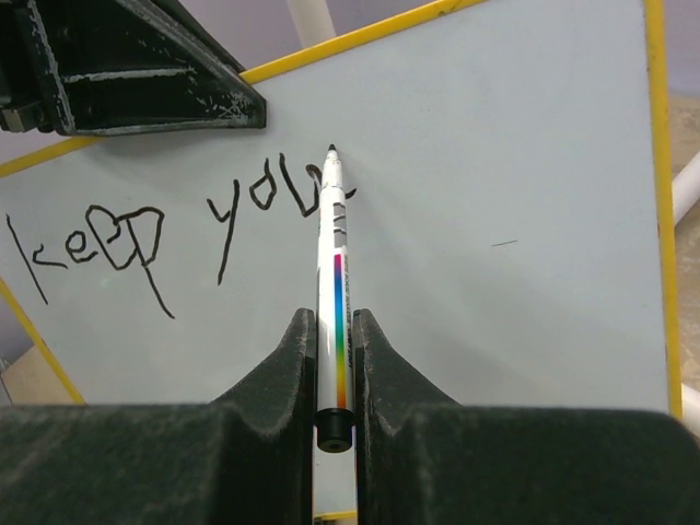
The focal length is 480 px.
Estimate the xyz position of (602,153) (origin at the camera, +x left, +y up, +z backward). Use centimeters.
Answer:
(-10.3, 4.4, -19.5)

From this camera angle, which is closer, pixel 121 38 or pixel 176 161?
pixel 121 38

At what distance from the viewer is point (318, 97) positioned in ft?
0.673

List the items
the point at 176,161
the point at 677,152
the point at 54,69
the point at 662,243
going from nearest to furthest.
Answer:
1. the point at 54,69
2. the point at 662,243
3. the point at 176,161
4. the point at 677,152

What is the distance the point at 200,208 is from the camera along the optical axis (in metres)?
0.237

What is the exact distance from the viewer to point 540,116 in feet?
0.636

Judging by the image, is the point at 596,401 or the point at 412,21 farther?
the point at 596,401

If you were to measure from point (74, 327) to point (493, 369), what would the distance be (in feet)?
0.811

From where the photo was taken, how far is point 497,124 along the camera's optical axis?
19.8 cm

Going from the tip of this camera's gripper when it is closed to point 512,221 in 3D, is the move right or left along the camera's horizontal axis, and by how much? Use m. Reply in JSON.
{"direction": "right", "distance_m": 0.077}

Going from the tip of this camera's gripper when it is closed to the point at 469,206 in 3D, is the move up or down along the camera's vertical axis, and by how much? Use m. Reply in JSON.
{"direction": "up", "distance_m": 0.053}

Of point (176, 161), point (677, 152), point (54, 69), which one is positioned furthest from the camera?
point (677, 152)

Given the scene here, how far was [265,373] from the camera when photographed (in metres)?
0.092

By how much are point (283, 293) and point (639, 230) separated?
16.8 cm

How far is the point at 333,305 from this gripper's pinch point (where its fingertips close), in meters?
0.015

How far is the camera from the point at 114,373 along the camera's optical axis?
297mm

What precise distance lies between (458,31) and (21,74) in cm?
17.4

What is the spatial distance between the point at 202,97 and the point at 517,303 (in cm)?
17.1

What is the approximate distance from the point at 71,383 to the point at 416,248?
0.811 feet

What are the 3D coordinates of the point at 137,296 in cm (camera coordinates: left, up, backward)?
(12.1, -2.0, -26.7)

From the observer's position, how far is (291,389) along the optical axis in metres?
0.085

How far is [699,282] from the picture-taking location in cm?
36.7

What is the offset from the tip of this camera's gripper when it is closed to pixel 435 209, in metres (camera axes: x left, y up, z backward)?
(-0.044, 0.052, -0.070)

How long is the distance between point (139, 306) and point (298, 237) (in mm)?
109

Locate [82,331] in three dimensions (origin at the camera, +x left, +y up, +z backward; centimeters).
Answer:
(16.5, -4.3, -28.6)

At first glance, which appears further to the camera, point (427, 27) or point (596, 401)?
point (596, 401)

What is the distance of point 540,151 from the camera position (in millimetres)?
199
